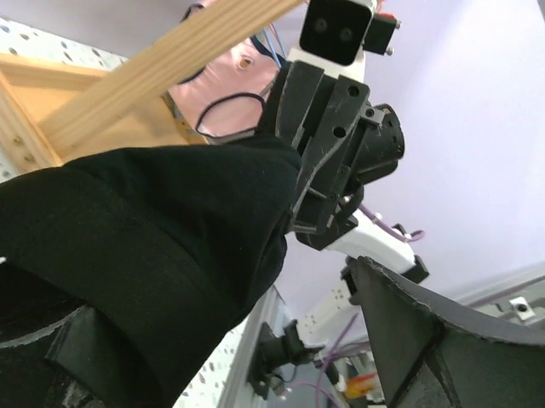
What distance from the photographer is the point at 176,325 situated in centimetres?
10.3

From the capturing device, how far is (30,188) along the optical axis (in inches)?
4.10

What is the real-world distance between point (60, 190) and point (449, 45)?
94.9 cm

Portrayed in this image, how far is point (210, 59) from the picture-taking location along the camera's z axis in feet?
1.20

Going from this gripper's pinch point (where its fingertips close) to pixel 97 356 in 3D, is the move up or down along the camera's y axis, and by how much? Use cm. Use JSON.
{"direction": "down", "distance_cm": 1.8}

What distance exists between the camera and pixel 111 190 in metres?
0.11

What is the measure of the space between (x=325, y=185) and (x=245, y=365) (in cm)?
60.3

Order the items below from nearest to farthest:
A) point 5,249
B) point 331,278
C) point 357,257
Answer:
point 5,249 < point 357,257 < point 331,278

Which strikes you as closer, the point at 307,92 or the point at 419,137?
the point at 307,92

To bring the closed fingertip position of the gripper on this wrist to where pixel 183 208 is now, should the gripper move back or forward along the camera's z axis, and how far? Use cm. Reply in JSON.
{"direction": "back", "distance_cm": 3.2}

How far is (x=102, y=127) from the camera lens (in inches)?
15.89

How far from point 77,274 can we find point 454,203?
3.229ft

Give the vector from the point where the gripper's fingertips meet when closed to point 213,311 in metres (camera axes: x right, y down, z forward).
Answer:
(-0.014, 0.011, -0.035)

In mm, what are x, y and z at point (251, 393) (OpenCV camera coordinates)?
(-53, 379, 666)

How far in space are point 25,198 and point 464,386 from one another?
0.13 m

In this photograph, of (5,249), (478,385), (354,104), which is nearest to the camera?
(478,385)

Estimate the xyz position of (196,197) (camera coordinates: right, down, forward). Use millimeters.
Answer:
(-29, -3, 119)

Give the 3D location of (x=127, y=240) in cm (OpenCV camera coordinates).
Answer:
(-4.7, 1.0, 10.4)

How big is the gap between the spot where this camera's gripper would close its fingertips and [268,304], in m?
0.84

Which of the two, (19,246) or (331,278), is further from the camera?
(331,278)

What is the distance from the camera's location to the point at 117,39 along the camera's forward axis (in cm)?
73.3

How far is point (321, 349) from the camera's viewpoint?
0.70 meters

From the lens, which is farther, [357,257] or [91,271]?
[357,257]

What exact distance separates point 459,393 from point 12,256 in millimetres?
117

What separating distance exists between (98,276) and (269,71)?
0.59 meters

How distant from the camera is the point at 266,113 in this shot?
21.8 centimetres

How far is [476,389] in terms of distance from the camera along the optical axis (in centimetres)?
6.3
